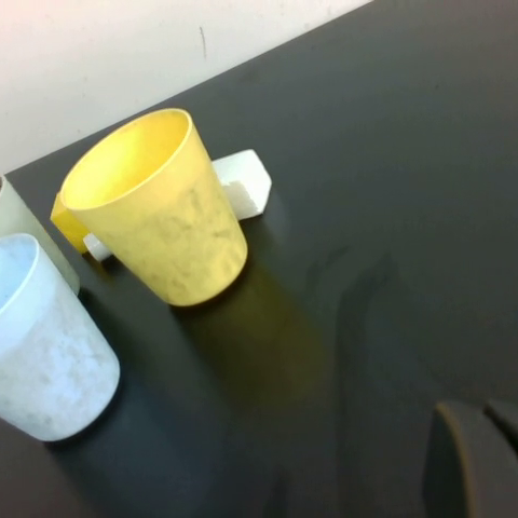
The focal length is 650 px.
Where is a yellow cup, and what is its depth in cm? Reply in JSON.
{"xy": [146, 191], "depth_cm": 30.3}
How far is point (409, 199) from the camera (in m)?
0.324
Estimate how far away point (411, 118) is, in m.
0.373
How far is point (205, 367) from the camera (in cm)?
31.4
